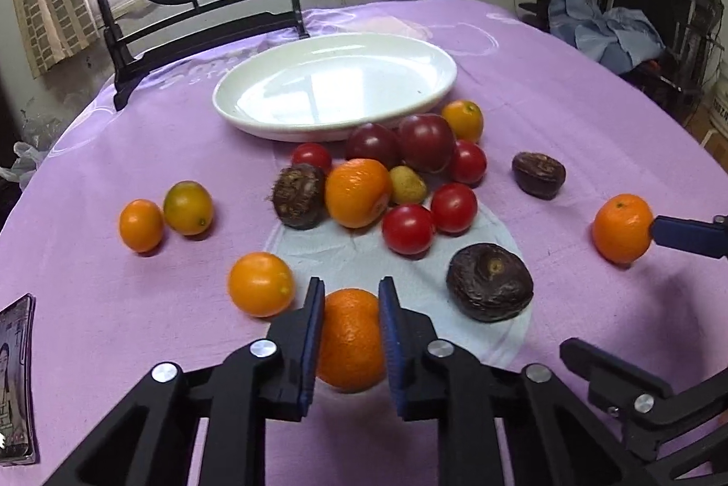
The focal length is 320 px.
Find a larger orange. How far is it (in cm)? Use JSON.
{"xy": [357, 192], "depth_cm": 18.3}
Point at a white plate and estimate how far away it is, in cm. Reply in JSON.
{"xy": [301, 128], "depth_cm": 22.9}
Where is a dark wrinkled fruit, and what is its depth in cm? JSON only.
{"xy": [489, 281], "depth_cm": 14.6}
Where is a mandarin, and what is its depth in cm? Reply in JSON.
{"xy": [349, 338], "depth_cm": 11.8}
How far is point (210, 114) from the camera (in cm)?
33.8
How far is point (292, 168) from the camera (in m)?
0.210
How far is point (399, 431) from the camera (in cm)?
11.9
